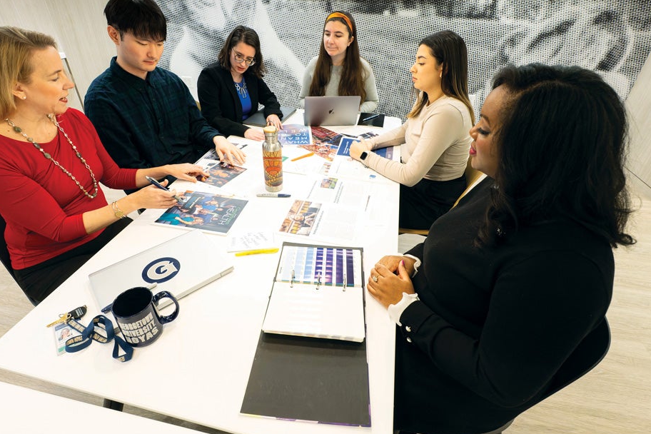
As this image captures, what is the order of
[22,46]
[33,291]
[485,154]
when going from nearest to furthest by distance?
[485,154] → [22,46] → [33,291]

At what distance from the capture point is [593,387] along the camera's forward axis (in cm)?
169

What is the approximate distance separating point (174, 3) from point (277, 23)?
1.11 meters

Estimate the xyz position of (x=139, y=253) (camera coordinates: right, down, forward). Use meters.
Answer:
(-0.58, 0.11, 1.11)

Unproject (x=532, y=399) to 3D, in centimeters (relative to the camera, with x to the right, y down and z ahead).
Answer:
(52, 45, 95)

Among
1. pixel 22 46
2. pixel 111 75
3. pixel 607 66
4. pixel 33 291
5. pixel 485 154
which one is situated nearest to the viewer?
pixel 485 154

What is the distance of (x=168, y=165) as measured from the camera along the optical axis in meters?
1.53

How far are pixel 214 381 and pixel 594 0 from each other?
12.1 ft

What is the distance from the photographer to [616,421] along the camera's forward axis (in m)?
1.57

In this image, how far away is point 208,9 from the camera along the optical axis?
343cm

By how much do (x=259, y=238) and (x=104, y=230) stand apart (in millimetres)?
800

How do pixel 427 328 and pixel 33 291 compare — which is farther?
pixel 33 291

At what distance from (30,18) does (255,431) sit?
4.41 metres

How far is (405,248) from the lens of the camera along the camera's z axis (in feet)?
7.84

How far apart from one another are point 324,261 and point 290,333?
27 centimetres

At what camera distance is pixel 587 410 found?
161cm

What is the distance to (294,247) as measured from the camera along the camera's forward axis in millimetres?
1137

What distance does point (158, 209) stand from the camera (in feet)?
4.42

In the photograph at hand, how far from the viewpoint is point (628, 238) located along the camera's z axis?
0.79 metres

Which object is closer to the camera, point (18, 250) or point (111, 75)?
point (18, 250)

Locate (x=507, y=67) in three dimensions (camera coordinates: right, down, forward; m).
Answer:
(0.48, -0.40, 0.93)

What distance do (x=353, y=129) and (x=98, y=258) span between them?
58.8 inches

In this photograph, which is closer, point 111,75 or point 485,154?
point 485,154
